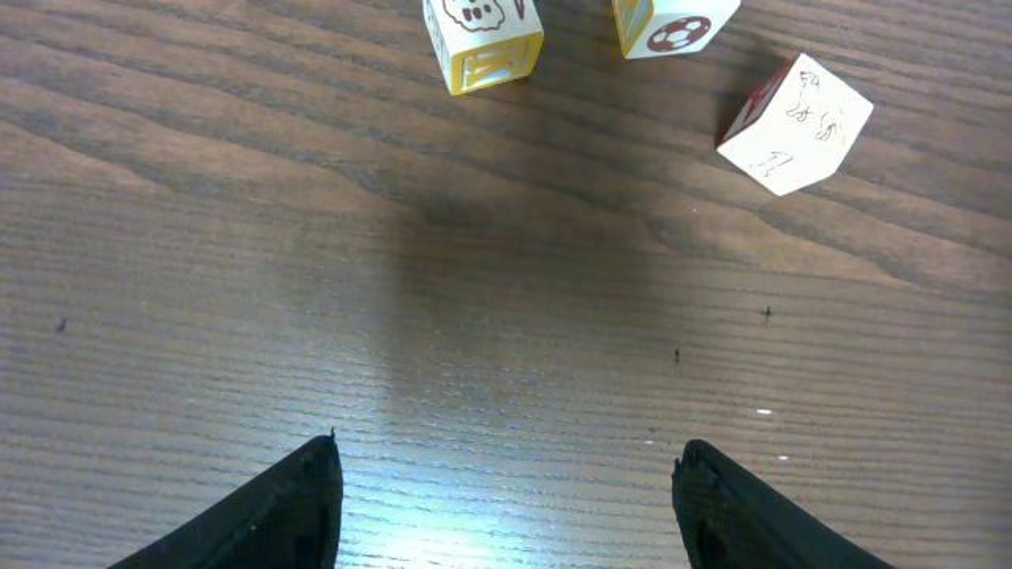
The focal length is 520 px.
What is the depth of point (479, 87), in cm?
18.1
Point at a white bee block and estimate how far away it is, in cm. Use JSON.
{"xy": [802, 117], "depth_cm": 16.2}
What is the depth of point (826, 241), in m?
0.192
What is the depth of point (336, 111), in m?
0.175
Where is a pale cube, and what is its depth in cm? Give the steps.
Position in the image: (666, 26)
Endpoints: (619, 29), (720, 29)
Apparent span = 720 - 619 = 101 px
Physical span ~ 3.4 cm
Distance = focal length * physical span / apparent span = 520 * 3.4 / 101 = 17.5 cm
